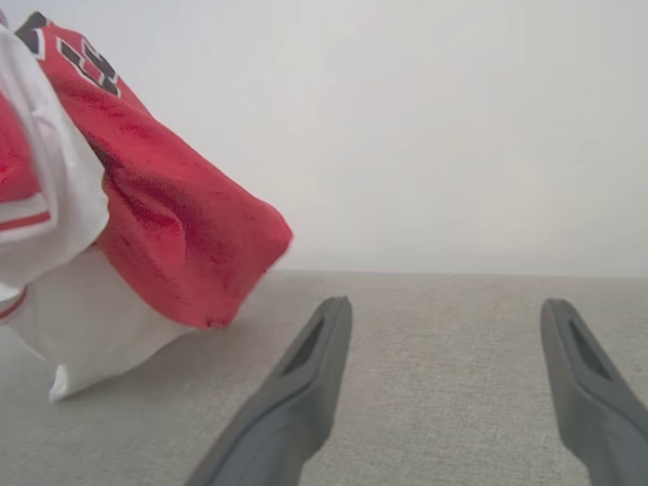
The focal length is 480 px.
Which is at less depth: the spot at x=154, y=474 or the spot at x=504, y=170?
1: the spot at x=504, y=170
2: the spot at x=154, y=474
2: the spot at x=154, y=474

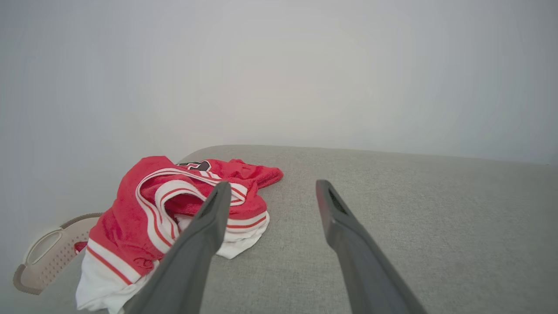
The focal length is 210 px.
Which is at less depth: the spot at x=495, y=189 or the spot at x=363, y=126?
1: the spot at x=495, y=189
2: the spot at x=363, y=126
1: the spot at x=495, y=189

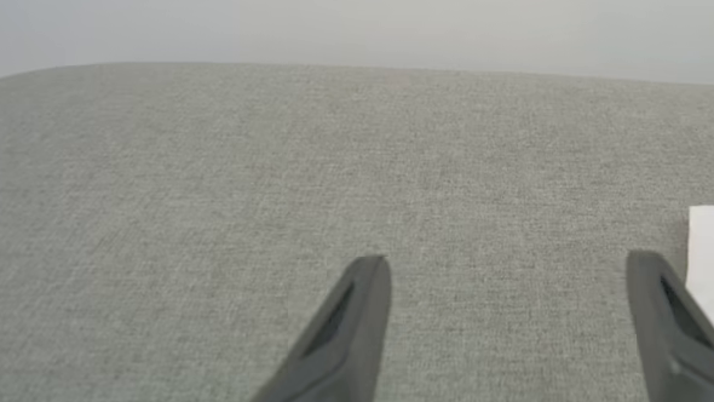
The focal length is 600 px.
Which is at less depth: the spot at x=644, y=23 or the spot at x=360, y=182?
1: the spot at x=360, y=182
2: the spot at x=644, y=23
1: the spot at x=360, y=182

